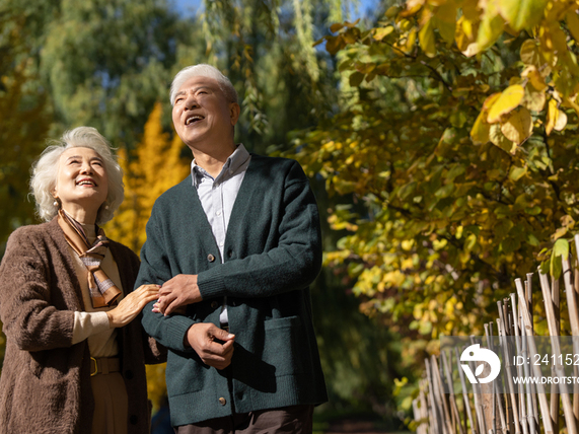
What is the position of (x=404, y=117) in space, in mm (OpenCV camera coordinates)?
(526, -459, 2787)

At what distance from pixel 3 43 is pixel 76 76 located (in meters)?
1.54

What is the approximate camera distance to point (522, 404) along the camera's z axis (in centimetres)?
166

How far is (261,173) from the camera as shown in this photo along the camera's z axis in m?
1.81

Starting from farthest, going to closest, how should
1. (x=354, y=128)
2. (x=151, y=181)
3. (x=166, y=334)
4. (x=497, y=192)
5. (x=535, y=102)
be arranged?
(x=151, y=181), (x=354, y=128), (x=497, y=192), (x=166, y=334), (x=535, y=102)

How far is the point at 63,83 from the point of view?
1025 centimetres

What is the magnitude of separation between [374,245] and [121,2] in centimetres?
924

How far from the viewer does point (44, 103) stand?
8319 millimetres

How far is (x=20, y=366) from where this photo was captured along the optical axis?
1838 millimetres

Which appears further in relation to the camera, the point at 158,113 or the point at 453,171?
the point at 158,113

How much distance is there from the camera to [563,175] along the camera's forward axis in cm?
233

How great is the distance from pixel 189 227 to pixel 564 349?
3.72ft

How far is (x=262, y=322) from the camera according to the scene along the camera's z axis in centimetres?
163

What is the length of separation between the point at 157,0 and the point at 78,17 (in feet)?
5.01

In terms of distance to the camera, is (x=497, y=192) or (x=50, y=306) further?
(x=497, y=192)

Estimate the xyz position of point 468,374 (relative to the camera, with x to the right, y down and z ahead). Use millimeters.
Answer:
(607, 534, 2058)

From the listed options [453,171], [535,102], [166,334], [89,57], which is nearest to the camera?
[535,102]

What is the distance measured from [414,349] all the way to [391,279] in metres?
2.87

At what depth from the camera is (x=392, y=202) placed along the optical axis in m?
2.69

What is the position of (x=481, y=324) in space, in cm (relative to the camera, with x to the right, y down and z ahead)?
(104, 59, 330)

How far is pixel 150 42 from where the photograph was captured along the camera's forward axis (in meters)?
11.1

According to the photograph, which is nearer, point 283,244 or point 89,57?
point 283,244

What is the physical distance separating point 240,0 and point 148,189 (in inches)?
193
